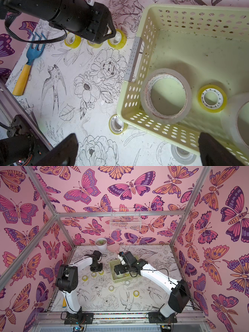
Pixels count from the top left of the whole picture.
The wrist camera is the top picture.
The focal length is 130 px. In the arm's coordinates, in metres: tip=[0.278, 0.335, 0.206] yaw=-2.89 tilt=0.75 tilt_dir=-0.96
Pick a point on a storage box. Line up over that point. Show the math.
Storage box: pixel (215, 10)
Where the gripper would land: (164, 118)
Error right in the image ≈ 0.093 m
Error up in the image ≈ 0.162 m
Image right, in the arm's axes = (cos(yaw), sin(yaw)) = (cos(-2.89), sin(-2.89)) = (-0.969, -0.249)
Image up, in the arm's axes = (-sin(yaw), cos(yaw)) = (0.249, -0.969)
Move = error right · image right + error up · image up = 0.093 · (-0.969, -0.249) + 0.162 · (0.249, -0.969) = (-0.050, -0.180) m
New position = tip + move = (0.278, 0.335) + (-0.050, -0.180) = (0.228, 0.155) m
Length of the move = √((-0.050)² + (-0.180)²) = 0.187 m
Lined up already (within 0.02 m)? 0.187 ≥ 0.02, so no
